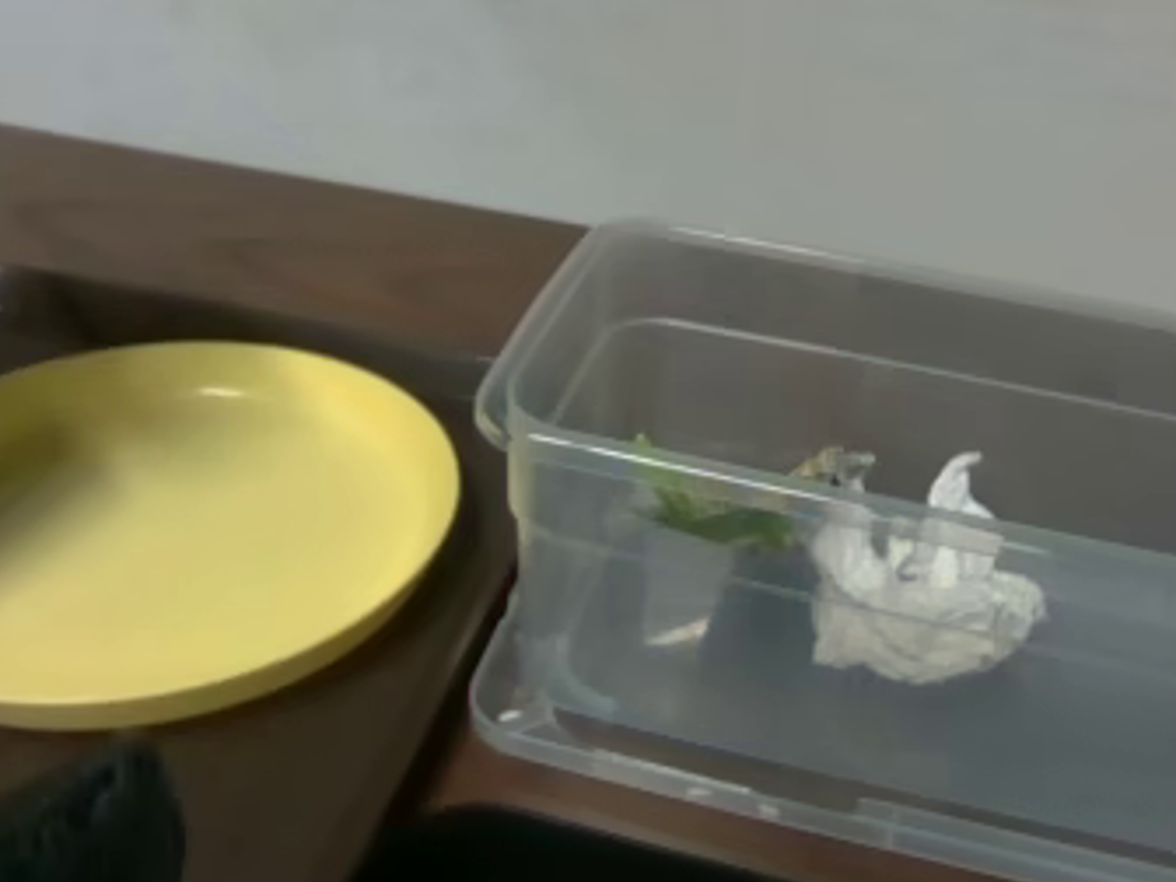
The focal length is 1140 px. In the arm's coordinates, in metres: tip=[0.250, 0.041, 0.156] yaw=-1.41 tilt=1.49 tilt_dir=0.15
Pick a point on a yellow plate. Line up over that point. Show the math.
Yellow plate: pixel (201, 491)
Spot straight below the gripper: below the picture
Offset right in the picture ≈ -0.161 m
Offset up in the picture ≈ 0.253 m
Picture right, in the arm's axes = (cos(yaw), sin(yaw)) = (cos(-1.41), sin(-1.41)) = (0.160, -0.987)
Picture up, in the arm's axes = (-sin(yaw), cos(yaw)) = (0.987, 0.160)
Move = offset right * picture right + offset up * picture up = -0.161 * (0.160, -0.987) + 0.253 * (0.987, 0.160) = (0.224, 0.199) m
Goal = tip + move = (0.250, 0.041) + (0.224, 0.199) = (0.474, 0.240) m
Distance to move = sqrt(0.224^2 + 0.199^2) = 0.300 m
Lined up to begin with (within 0.02 m)? 0.300 >= 0.02, so no
